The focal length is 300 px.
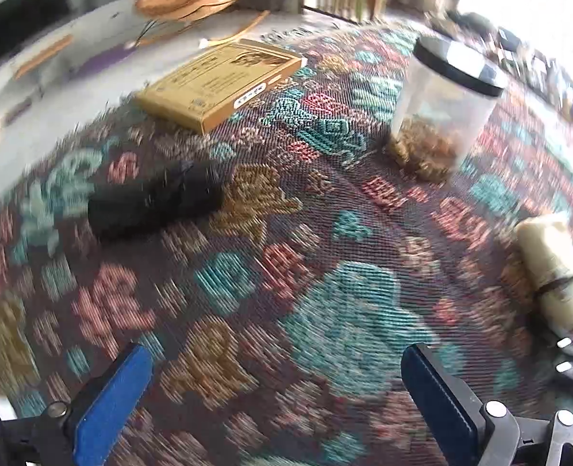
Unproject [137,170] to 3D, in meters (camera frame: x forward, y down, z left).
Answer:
(0.259, -0.064, 0.144)

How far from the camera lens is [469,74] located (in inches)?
6.48

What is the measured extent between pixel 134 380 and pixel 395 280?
17.9 cm

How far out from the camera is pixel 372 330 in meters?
0.18

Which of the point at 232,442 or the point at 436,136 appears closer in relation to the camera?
the point at 232,442

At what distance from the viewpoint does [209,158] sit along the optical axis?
0.859 ft

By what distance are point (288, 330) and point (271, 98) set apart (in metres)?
0.26

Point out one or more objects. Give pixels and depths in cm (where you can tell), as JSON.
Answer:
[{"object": "cream roll", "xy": [556, 271]}, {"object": "flat yellow box", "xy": [223, 83], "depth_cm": 30.4}]

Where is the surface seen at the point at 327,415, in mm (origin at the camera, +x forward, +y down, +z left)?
(155, 110, -26)

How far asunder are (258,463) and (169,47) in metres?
2.07

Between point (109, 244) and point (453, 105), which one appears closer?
point (453, 105)

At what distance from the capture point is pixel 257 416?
15.4 cm

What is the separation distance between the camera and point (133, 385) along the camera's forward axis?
0.269 ft

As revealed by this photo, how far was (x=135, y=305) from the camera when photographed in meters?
0.19

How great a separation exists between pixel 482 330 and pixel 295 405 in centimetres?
15.2

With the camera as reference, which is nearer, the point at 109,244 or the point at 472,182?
the point at 109,244

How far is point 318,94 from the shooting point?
328 mm

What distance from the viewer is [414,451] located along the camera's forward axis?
139mm
